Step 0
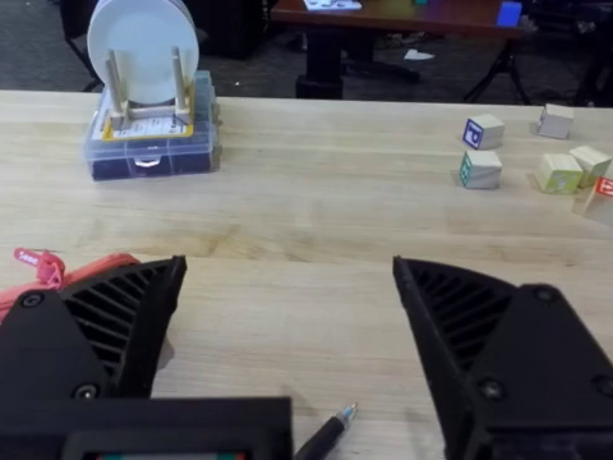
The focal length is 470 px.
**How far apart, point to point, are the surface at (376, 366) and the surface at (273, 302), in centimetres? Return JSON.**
{"value_cm": 9.2}

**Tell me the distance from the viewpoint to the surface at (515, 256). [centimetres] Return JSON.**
{"value_cm": 41.8}

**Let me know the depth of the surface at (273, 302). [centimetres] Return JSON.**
{"value_cm": 36.9}

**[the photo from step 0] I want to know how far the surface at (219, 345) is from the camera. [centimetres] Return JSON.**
{"value_cm": 33.7}

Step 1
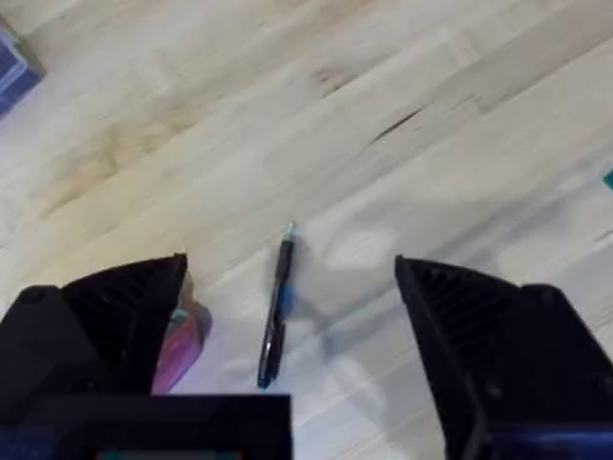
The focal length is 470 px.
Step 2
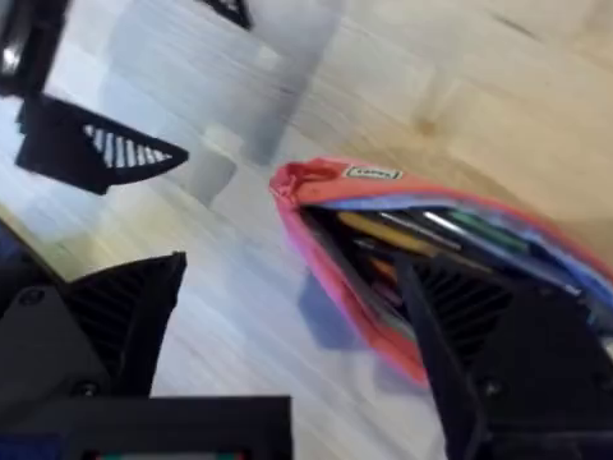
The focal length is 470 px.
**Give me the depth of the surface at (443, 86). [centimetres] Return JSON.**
{"value_cm": 33.5}

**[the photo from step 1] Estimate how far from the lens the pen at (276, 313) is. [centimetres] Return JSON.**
{"value_cm": 40.7}

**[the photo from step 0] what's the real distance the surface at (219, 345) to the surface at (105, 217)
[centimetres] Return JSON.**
{"value_cm": 19.1}

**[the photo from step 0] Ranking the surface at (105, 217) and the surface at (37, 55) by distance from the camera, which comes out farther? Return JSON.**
{"value": "surface at (37, 55)"}

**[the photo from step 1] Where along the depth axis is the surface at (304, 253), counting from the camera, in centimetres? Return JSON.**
{"value_cm": 41.6}

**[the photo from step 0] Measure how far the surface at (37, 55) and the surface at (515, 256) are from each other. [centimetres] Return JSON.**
{"value_cm": 309.3}

